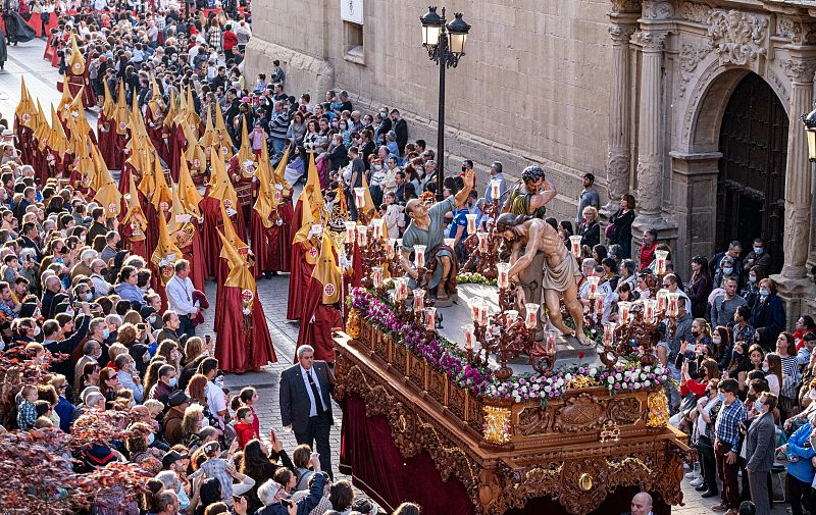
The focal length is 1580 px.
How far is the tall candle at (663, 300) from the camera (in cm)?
1350.0
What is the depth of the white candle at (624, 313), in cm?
1369.5
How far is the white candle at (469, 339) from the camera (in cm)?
1366.4
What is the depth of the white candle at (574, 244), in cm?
1503.1
